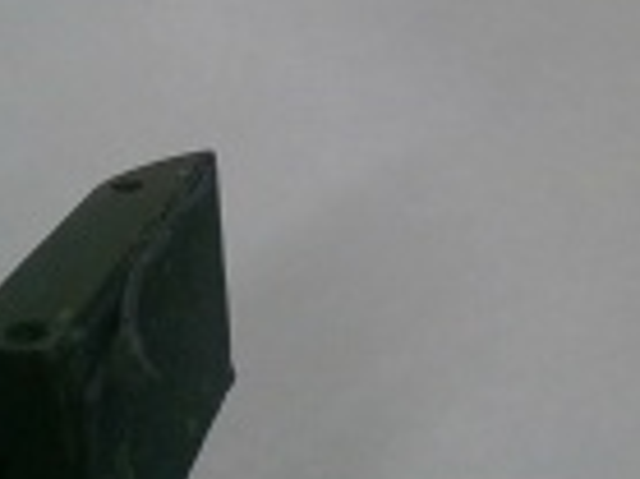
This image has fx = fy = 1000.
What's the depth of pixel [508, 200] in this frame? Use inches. 8.0
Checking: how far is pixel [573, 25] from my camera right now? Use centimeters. 23.6
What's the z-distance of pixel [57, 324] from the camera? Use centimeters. 7.1
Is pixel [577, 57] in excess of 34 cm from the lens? no
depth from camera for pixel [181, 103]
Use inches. 7.7
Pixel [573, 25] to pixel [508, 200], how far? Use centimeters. 5.9
